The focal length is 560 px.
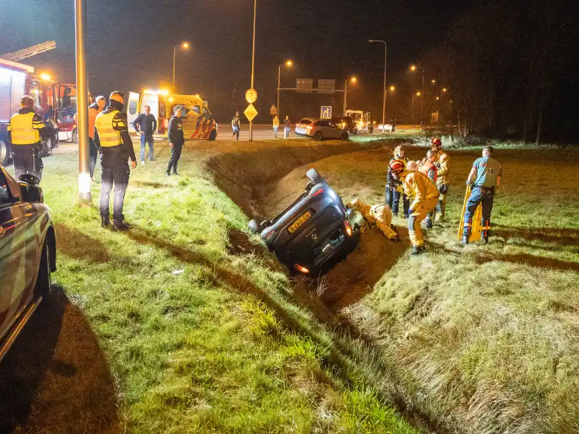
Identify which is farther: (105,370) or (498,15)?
(498,15)

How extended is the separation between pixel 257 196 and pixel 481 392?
12993 millimetres

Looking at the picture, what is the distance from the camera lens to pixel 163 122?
1124 inches

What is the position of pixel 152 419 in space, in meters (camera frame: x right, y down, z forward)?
(-0.88, 1.30, 3.68)

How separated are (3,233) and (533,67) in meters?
42.4

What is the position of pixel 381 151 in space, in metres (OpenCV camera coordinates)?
(5.36, -3.79, 32.42)

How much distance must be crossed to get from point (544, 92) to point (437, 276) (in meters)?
37.6

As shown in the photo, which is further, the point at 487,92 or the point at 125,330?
the point at 487,92

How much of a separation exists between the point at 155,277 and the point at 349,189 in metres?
10.8

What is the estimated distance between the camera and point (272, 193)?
1827 centimetres

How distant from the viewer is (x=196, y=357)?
4557 mm

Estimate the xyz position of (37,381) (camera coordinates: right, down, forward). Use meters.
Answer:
(-1.76, 1.15, 4.05)

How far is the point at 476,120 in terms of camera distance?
44.3 m

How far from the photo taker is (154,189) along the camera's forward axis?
1244 centimetres

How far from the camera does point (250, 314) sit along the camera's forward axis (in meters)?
5.55

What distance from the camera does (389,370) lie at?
20.9 ft

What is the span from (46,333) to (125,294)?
1.07 meters

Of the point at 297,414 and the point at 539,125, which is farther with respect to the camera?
the point at 539,125

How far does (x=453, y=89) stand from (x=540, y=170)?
887 inches

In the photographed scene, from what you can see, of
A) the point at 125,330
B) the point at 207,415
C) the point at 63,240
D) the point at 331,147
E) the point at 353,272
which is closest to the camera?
the point at 207,415

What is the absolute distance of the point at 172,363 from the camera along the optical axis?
4.44 meters

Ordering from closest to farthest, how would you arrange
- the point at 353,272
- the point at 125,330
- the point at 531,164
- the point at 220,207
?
the point at 125,330
the point at 353,272
the point at 220,207
the point at 531,164

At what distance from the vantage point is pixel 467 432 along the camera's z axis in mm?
5278
